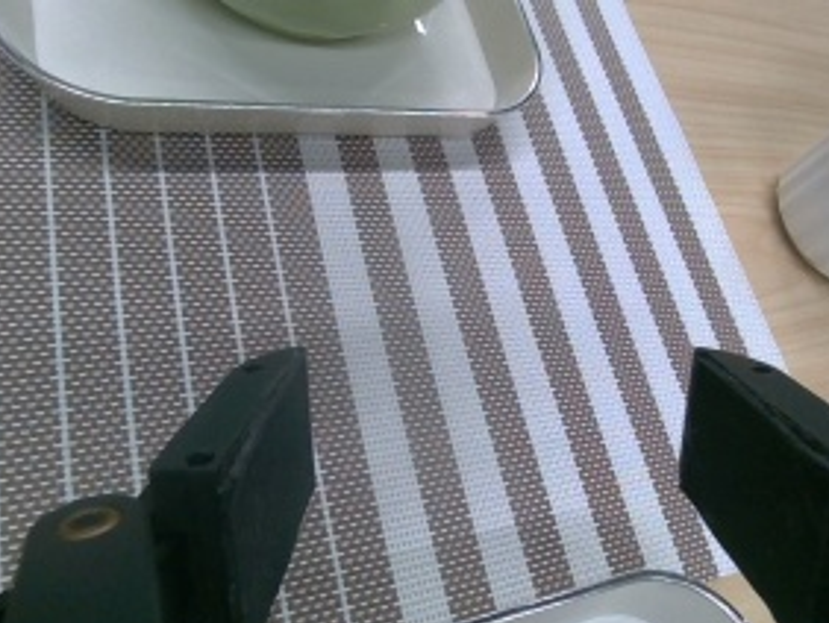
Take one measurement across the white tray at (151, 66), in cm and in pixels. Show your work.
Actual size: about 14.2 cm
Edges: (22, 67), (539, 67)
Size in the image = 539 - 22 = 517 px
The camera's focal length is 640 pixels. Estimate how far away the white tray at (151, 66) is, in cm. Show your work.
Depth = focal length * actual size / size in the image = 640 * 14.2 / 517 = 17.6 cm
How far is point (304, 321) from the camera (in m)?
0.16
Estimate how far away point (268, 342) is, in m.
0.16
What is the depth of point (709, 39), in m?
0.28
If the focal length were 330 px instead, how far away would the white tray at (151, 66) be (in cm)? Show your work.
Depth = focal length * actual size / size in the image = 330 * 14.2 / 517 = 9.1 cm
